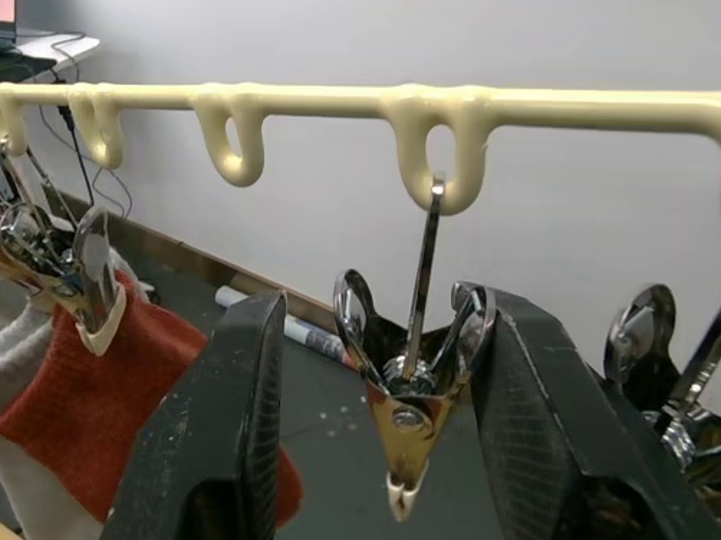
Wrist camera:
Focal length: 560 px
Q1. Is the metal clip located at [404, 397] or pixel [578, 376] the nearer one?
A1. pixel [578, 376]

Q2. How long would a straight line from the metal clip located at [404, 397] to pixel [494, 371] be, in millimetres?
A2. 17 millimetres

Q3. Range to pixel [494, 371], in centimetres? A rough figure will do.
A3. 9 centimetres

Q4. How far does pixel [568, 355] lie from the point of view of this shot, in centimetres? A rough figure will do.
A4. 8 centimetres

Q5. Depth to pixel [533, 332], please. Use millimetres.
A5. 81 millimetres

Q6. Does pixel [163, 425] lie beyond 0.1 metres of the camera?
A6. no

